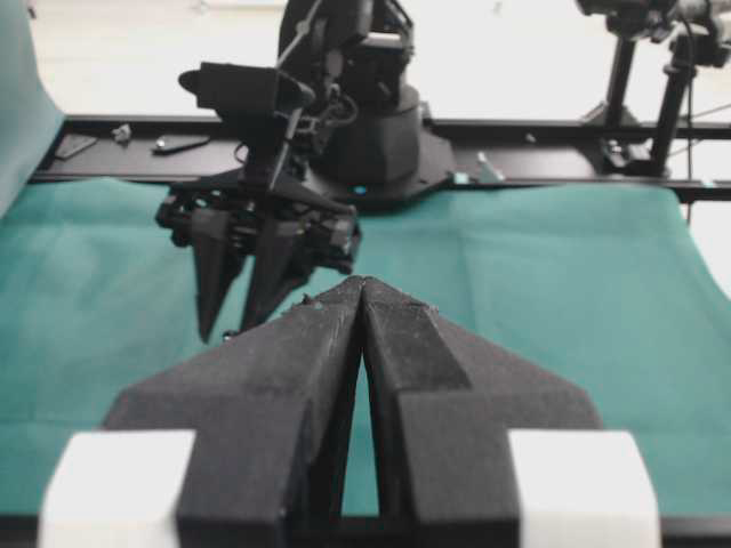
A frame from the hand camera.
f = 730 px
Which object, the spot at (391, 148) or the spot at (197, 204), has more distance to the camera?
The spot at (391, 148), I'd say.
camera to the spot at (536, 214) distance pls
That's 66.1 cm.
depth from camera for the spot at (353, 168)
Looks like 67.5 cm.
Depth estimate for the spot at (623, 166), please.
It's roughly 75.5 cm from the lens.
